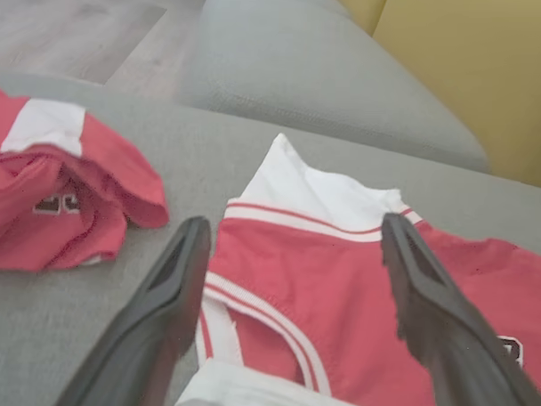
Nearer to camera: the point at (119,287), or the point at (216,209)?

the point at (119,287)

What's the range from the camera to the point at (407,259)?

approx. 8.9cm

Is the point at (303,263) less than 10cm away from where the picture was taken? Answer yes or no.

no

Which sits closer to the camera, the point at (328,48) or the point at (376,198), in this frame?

the point at (376,198)

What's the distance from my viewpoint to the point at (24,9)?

approx. 169.7cm

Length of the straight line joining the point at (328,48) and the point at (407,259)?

approx. 96.3cm

